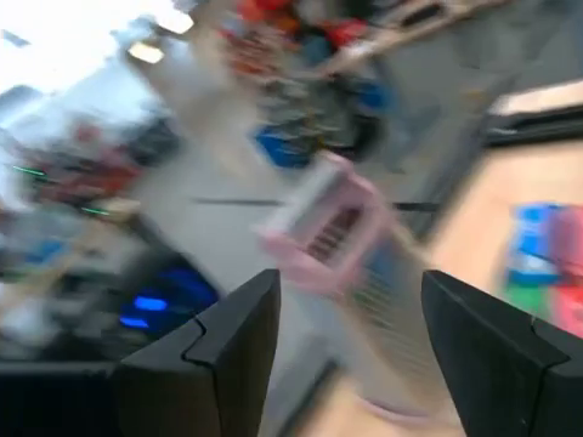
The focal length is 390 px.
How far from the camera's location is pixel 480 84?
9.436ft

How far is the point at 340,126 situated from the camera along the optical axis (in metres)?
3.057

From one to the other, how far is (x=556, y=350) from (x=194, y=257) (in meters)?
3.431

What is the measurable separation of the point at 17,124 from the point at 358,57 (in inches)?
136.70

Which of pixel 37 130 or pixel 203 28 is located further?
pixel 203 28

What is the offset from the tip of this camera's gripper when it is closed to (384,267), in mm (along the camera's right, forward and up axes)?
(66, 238, -24)

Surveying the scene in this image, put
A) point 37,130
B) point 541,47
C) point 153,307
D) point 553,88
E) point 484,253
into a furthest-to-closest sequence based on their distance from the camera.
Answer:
1. point 37,130
2. point 541,47
3. point 153,307
4. point 553,88
5. point 484,253

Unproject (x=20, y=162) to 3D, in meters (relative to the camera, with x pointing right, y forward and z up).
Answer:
(-2.489, 3.768, 0.519)

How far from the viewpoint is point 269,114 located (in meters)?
3.496

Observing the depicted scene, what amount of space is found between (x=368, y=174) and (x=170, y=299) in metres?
1.560

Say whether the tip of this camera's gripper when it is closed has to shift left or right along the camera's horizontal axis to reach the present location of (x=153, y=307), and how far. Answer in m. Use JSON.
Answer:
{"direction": "left", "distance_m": 0.761}

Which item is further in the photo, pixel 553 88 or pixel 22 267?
pixel 22 267

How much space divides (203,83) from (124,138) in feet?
3.743

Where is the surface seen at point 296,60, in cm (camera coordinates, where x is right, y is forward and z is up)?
(4.2, 272.9, 109.6)

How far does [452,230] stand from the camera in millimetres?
559

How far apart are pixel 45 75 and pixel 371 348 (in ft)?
15.694

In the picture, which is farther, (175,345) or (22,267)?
(22,267)

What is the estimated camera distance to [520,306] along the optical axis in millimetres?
263

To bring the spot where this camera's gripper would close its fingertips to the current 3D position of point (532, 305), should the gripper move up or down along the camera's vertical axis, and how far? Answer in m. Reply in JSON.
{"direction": "down", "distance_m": 0.040}

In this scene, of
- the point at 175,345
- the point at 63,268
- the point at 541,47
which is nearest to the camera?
the point at 175,345

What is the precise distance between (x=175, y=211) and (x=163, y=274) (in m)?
2.647

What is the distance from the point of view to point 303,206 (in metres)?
0.332

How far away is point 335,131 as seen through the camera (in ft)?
9.997

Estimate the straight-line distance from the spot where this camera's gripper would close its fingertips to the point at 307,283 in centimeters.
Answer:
21.5

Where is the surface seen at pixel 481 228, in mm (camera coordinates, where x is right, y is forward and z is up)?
(263, 526, -14)

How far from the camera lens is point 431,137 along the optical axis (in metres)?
2.683

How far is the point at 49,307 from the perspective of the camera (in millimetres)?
2227
